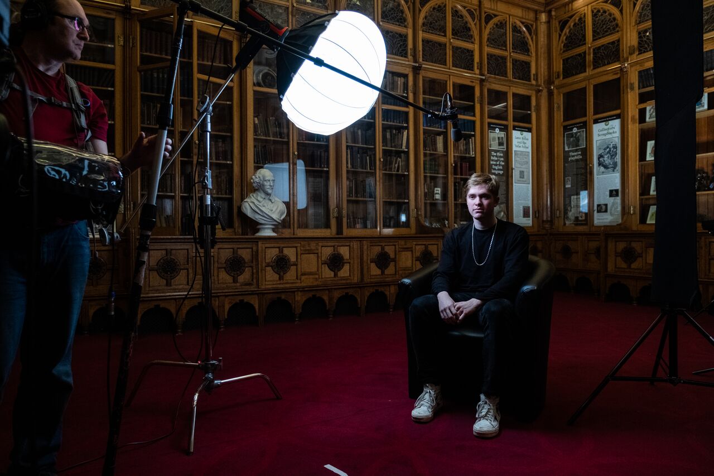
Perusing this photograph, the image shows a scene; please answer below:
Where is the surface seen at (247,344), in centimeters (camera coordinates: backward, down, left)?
(-368, 83, 85)

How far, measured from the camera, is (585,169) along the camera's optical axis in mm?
6254

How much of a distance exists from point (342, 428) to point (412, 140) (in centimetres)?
420

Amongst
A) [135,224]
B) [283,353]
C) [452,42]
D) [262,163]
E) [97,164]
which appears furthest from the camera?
[452,42]

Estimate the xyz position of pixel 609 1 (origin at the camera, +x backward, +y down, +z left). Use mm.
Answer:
(-5895, -2966, -3173)

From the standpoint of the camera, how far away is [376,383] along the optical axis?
103 inches

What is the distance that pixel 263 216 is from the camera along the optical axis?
4.61 m

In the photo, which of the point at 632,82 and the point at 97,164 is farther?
the point at 632,82

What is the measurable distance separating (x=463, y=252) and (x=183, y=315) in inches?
108

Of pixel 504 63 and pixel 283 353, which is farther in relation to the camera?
pixel 504 63

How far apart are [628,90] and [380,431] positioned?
219 inches

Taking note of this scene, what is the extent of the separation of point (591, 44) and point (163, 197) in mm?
5612

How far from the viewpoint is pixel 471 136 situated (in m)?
6.14

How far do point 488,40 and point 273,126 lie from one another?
329 centimetres

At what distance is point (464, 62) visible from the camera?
6070mm

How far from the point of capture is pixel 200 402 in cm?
232

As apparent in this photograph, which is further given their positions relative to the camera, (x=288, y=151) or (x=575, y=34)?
(x=575, y=34)

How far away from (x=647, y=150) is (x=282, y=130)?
14.1ft

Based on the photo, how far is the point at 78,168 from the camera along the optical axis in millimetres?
1076

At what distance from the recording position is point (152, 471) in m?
1.63

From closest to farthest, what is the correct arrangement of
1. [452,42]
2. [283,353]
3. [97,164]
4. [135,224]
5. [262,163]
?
[97,164]
[283,353]
[135,224]
[262,163]
[452,42]

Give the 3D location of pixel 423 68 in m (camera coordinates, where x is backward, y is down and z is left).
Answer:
(-5.70, -2.05, -0.80)

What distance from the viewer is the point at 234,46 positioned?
467cm
